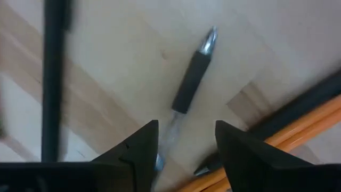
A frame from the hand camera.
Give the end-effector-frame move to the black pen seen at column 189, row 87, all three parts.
Right: 0.1 centimeters; up: 2.3 centimeters; forward: 0.9 centimeters.
